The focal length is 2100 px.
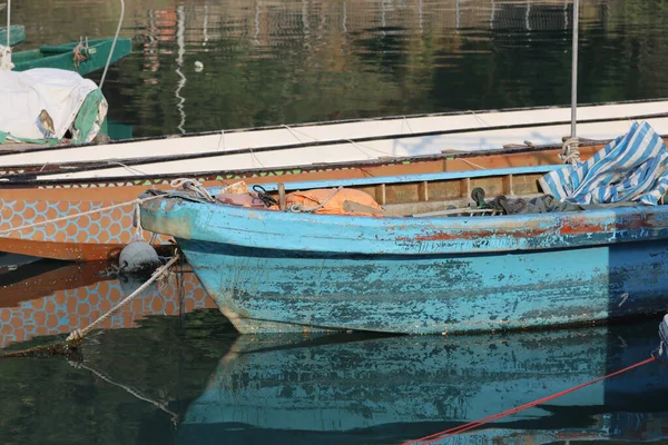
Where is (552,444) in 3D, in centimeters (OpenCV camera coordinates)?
(147, 149, 1411)

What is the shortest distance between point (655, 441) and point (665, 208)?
351 cm

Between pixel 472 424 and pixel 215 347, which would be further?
pixel 215 347

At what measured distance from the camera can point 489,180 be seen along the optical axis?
69.4ft

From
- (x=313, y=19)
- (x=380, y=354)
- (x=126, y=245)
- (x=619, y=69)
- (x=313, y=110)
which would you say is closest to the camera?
(x=380, y=354)

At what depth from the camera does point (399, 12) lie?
76.6 m

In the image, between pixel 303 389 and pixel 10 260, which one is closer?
pixel 303 389

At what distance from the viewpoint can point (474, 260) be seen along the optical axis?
1703cm

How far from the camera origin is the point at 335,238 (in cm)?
1610

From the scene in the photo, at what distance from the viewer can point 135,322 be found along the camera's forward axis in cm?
1920

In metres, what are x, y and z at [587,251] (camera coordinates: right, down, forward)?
(2.09, 0.24, 17.39)

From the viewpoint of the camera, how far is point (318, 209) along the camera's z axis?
57.2ft

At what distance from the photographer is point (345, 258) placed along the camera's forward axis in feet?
54.6

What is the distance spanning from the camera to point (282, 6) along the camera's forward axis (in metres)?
79.4

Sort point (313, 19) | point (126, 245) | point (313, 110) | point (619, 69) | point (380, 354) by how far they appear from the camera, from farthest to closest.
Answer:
point (313, 19)
point (619, 69)
point (313, 110)
point (126, 245)
point (380, 354)

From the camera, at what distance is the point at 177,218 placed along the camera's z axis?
15964 millimetres

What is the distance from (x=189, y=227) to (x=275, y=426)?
1878 millimetres

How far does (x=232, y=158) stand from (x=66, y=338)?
7.95 meters

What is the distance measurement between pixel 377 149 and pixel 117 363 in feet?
35.6

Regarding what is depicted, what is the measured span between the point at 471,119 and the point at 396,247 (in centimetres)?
1424

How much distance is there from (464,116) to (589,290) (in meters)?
12.9

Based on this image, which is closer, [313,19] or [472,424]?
[472,424]

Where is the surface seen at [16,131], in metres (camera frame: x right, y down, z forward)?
(-4.16, -1.19, 27.55)
